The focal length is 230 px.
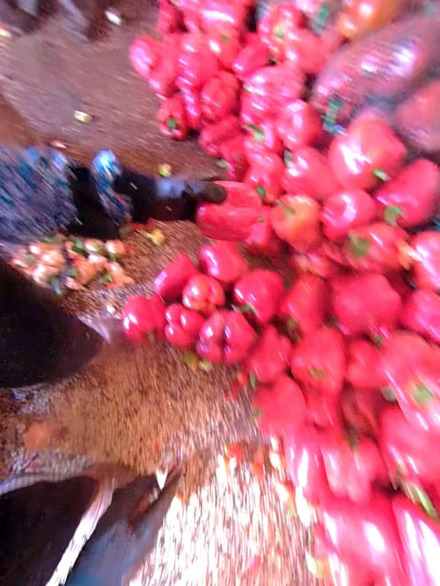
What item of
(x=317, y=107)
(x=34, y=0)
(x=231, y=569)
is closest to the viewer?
(x=231, y=569)

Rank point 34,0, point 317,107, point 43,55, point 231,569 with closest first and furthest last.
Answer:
point 231,569 < point 317,107 < point 43,55 < point 34,0

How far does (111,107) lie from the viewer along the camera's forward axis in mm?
801

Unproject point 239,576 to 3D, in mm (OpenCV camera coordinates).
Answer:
(36, 518, 397)

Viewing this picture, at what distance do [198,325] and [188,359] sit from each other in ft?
0.377

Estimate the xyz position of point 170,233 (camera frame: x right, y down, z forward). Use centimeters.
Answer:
(-13.1, -15.7, 62.7)

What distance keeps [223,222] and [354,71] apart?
0.363 m

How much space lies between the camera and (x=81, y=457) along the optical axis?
466 mm

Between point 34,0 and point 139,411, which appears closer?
point 139,411

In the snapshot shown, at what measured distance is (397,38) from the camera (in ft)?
1.419

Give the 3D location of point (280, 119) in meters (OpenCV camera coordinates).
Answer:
(0.138, -0.393, 0.541)

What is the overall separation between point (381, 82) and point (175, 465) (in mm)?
803

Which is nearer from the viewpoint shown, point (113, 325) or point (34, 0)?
point (113, 325)

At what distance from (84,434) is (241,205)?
21.27 inches

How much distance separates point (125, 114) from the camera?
0.794m

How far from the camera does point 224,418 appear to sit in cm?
48.1

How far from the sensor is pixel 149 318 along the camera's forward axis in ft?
1.541

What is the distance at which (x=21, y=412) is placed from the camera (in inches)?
18.96

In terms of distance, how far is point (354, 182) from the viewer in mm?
446

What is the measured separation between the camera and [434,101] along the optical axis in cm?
40.0

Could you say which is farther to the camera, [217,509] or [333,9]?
[333,9]

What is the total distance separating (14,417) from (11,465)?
0.289 ft

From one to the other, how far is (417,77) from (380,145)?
11.4 cm
